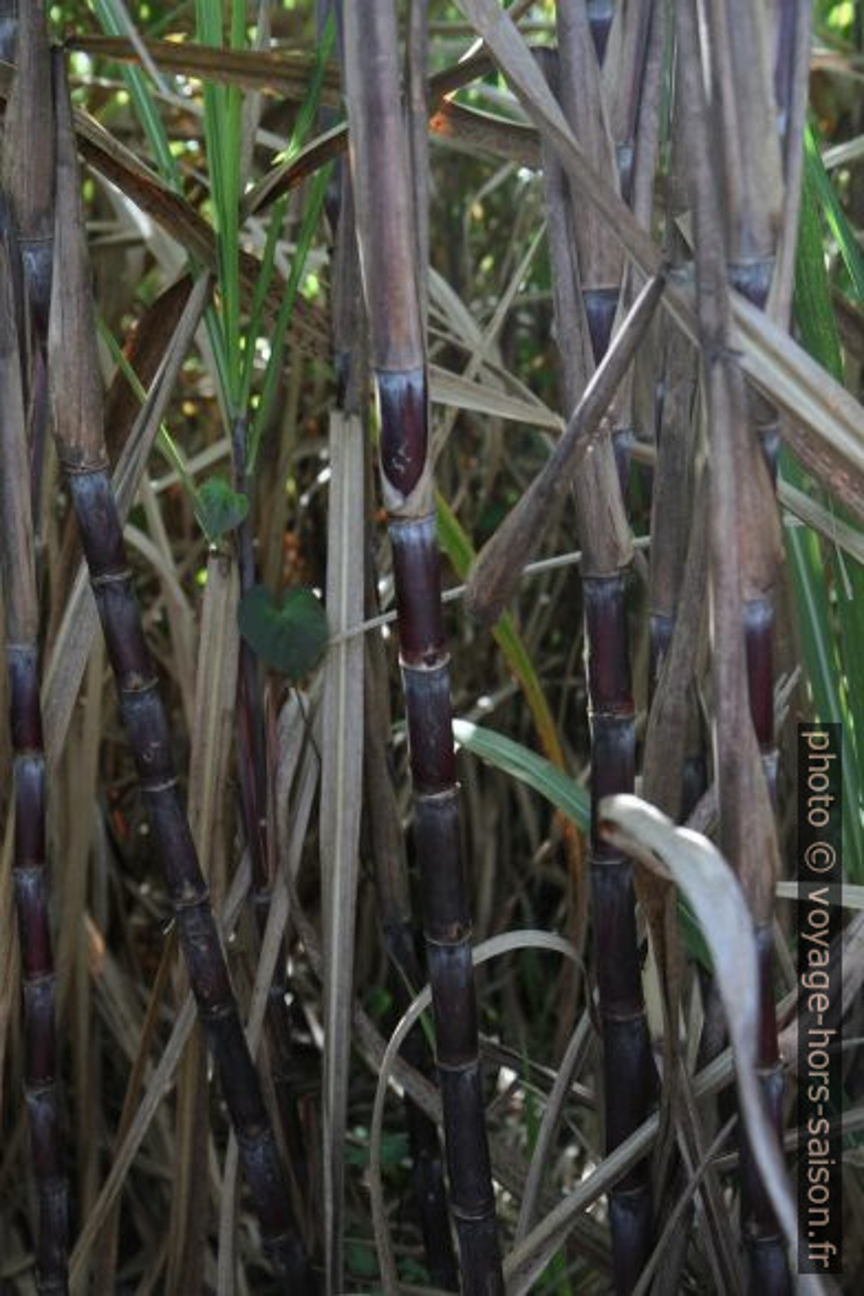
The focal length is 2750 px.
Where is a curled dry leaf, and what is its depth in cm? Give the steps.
Pixel: (724, 946)
Edge pixels: (635, 796), (794, 1246)
Size in the image = sqrt((794 - 635)^2 + (1246 - 796)^2) = 477 px
True size: about 29.3 cm
Distance = focal length * true size / size in the image = 2750 * 29.3 / 477 = 168.9 cm
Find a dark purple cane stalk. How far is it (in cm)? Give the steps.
Pixel: (605, 635)
Edge pixels: (569, 1), (631, 1288)
Size in the image = sqrt((631 - 569)^2 + (1288 - 1)^2) = 1288 px
True size: about 98.2 cm
Distance = focal length * true size / size in the image = 2750 * 98.2 / 1288 = 209.7 cm
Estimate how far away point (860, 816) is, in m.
2.270
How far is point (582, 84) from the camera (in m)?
1.979
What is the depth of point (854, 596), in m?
2.256
